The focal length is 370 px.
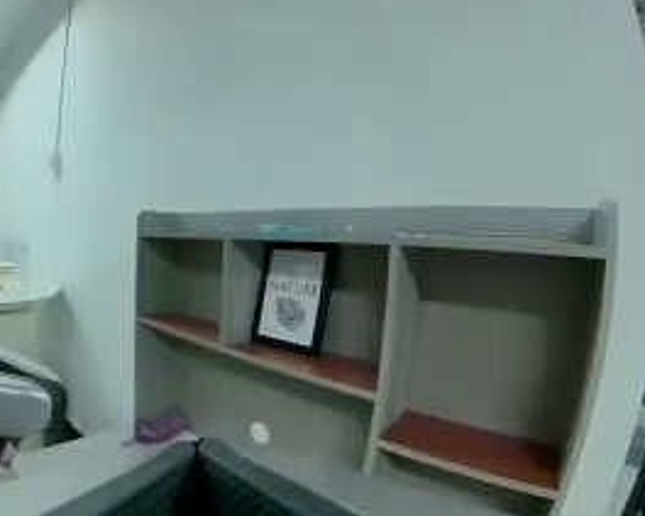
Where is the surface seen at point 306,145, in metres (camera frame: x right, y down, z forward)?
(-0.025, -0.223, 0.732)

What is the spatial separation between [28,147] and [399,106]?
211.2cm

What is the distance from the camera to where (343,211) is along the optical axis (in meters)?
0.69

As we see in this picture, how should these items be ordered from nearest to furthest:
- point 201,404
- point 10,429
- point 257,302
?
point 10,429, point 257,302, point 201,404

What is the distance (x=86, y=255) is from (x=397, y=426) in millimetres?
1246

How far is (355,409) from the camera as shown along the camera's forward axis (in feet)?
2.20

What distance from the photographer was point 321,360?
648mm

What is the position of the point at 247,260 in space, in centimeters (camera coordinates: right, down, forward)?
(-14.2, 0.5, 71.1)

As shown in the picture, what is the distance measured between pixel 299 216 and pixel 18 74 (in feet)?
8.56

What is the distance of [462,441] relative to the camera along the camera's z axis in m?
0.53

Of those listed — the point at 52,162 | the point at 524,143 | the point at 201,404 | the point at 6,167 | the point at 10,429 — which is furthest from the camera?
the point at 6,167

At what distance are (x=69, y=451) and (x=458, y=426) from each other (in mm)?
852

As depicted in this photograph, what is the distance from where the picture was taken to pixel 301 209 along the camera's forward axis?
73.9 cm

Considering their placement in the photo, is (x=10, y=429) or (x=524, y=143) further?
(x=524, y=143)

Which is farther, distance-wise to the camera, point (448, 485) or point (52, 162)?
point (52, 162)

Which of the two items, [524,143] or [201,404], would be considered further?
[201,404]

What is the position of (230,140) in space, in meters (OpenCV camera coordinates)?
(-0.206, -0.280, 0.836)

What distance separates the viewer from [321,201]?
71.8 centimetres

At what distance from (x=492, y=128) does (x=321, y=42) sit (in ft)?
1.22

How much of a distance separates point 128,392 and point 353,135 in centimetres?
105.1

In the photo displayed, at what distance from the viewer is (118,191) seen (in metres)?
1.10

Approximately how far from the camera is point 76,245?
1.27 metres

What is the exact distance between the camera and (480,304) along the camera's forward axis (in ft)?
1.90
